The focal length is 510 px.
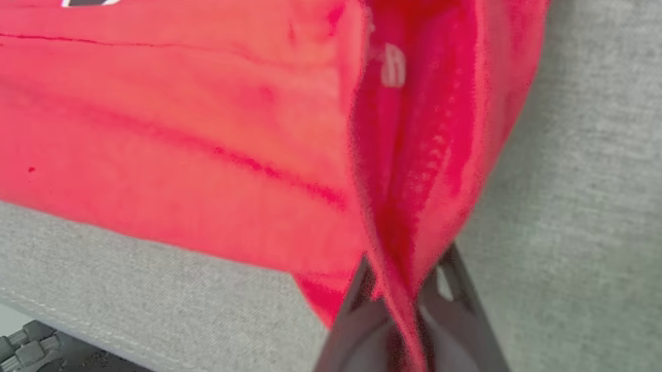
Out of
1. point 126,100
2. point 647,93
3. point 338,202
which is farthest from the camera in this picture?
point 126,100

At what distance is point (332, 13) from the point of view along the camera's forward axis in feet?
0.424

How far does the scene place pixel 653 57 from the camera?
0.339ft

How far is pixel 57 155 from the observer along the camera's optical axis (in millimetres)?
179

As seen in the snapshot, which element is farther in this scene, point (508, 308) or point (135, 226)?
point (135, 226)

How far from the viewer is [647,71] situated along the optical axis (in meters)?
0.104

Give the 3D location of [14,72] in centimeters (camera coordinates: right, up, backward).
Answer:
(-10.5, 3.8, -18.5)

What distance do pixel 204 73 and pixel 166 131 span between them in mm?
23

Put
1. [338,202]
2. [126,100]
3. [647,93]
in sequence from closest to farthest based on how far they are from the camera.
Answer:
1. [647,93]
2. [338,202]
3. [126,100]

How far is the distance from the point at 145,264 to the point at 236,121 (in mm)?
72

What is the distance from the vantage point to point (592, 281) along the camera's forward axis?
110 mm

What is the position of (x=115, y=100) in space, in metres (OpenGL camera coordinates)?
(-0.065, 0.026, -0.165)

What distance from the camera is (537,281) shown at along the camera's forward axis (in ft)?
0.380

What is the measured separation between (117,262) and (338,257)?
3.86 inches

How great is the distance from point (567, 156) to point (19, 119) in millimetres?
177

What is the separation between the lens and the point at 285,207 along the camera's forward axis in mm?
142

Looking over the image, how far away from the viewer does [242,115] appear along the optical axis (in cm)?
14.3

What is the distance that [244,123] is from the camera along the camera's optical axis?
0.144 meters

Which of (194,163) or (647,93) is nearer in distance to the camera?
(647,93)

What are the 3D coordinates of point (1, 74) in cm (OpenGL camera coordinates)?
(-11.1, 3.8, -18.8)

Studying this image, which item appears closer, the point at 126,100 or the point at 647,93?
the point at 647,93

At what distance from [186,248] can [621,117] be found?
0.127m

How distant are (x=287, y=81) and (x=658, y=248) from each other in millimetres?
98
